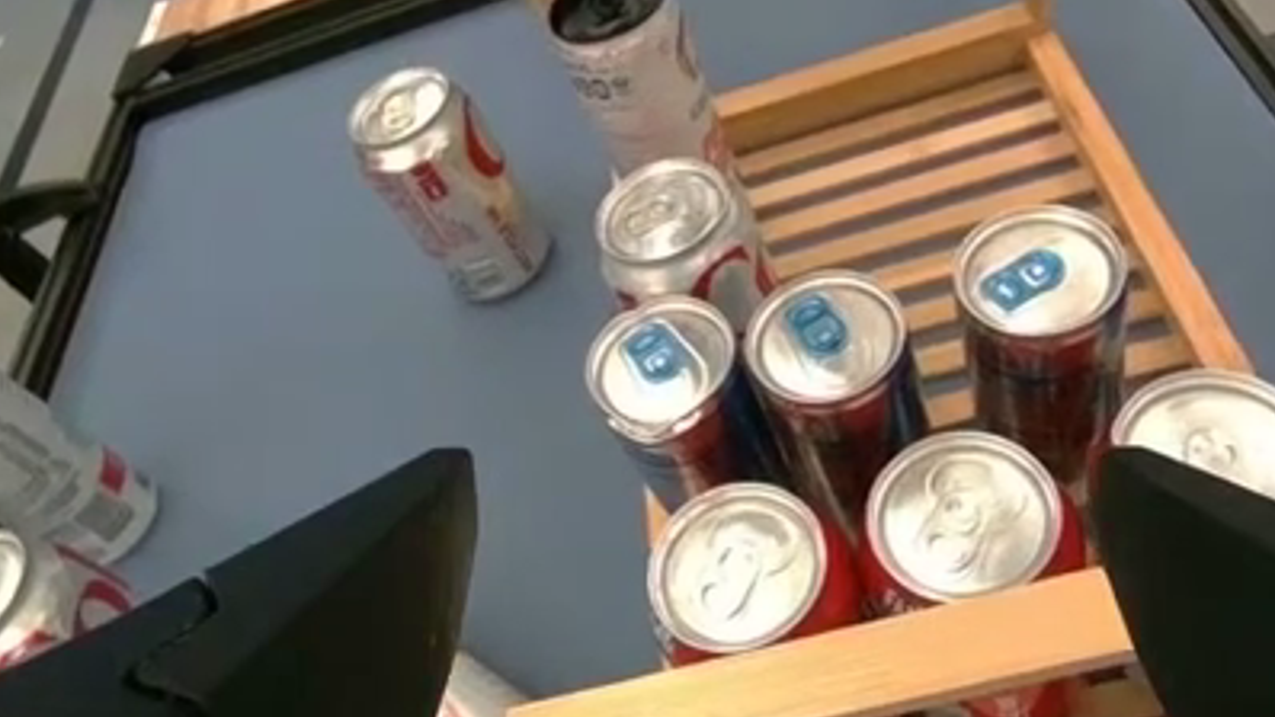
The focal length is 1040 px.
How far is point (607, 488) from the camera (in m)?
0.49
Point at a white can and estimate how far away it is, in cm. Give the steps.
Location: (619, 27)
Edge pixels: (583, 103), (698, 61)
Apparent span = sqrt((698 - 583)^2 + (103 - 61)^2) = 122 px
Physical span ≈ 5.3 cm
Depth = focal length * physical span / apparent span = 1040 * 5.3 / 122 = 45.2 cm
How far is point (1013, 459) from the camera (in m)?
0.30
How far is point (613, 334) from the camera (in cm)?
36.1
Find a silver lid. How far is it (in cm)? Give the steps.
Location: (969, 507)
Edge pixels: (870, 533), (1058, 492)
Apparent span = sqrt((1058 - 870)^2 + (533 - 492)^2) = 192 px
Physical span ≈ 5.4 cm
Depth = focal length * physical span / apparent span = 1040 * 5.4 / 192 = 29.2 cm
